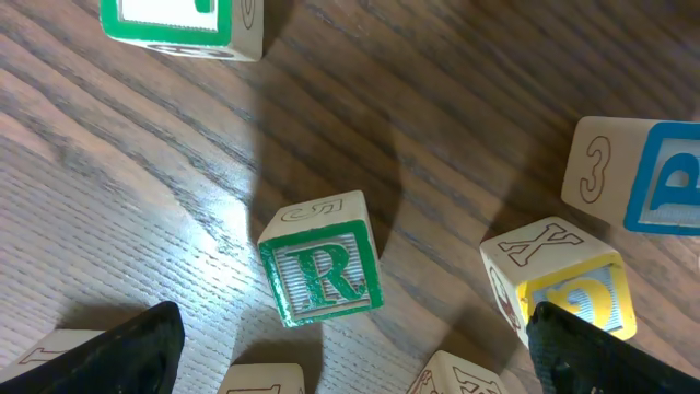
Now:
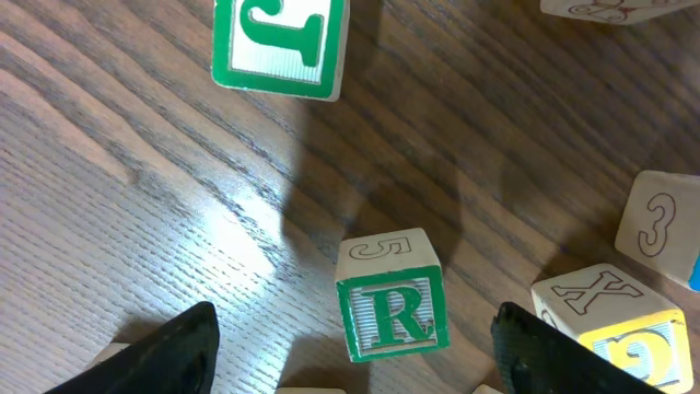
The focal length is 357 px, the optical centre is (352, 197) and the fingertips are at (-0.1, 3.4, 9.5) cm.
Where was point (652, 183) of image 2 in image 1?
[591, 128]
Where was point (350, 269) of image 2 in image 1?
[276, 230]
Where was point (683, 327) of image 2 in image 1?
[621, 271]
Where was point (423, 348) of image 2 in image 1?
[357, 309]
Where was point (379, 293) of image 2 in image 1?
[304, 252]
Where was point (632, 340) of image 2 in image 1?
[572, 288]
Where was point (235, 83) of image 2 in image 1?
[128, 35]
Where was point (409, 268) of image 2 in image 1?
[332, 224]
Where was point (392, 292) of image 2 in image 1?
[318, 251]
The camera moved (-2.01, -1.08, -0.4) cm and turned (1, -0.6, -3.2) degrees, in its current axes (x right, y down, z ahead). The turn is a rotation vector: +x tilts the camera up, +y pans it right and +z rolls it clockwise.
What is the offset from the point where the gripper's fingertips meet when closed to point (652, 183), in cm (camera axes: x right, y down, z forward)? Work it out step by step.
In image 1: (591, 128)
Lens distortion: small
With the camera's turn undone = (591, 128) rotated by (-1, 0.6, 3.2) degrees = (599, 148)
Parallax in x = 599 - 652 = -53 px
Pixels from centre = 599 - 352 = 247 px
Depth = (focal length · move right - pixels from centre · move ahead) / parallax = (357 · (-2.01) - 247 · (-0.4)) / (-53) = (-717.57 - (-98.8)) / (-53) = -618.77 / (-53) = 11.7 cm
Right of the camera ≈ 10.0 cm
Down from the camera ≈ -0.5 cm
Offset = (right, down, depth) - fingertips = (10.0, -0.5, 11.7) - (-0.1, 3.4, 9.5) = (10.1, -3.9, 2.2) cm
Would closing now pinch that exact spot? no
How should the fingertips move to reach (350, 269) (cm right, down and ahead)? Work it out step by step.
In image 1: (276, 230)
Lens distortion: small
With the camera's turn undone = (276, 230) rotated by (-1, 0.6, 3.2) degrees = (278, 232)
Parallax in x = 278 - 350 = -72 px
Pixels from centre = 278 - 352 = -74 px
Depth = (focal length · move right - pixels from centre · move ahead) / parallax = (357 · (-2.01) - (-74) · (-0.4)) / (-72) = (-717.57 - 29.6) / (-72) = -747.17 / (-72) = 10.4 cm
Right of the camera = (x - centre x) · depth / focal length = (350 - 352) · 10.4 / 357 = -0.1 cm
Down from the camera = (y - centre y) · depth / focal length = (269 - 197) · 10.4 / 357 = 2.1 cm
Offset = (right, down, depth) - fingertips = (-0.1, 2.1, 10.4) - (-0.1, 3.4, 9.5) = (0.0, -1.3, 0.9) cm
Would closing now pinch that exact spot? maybe
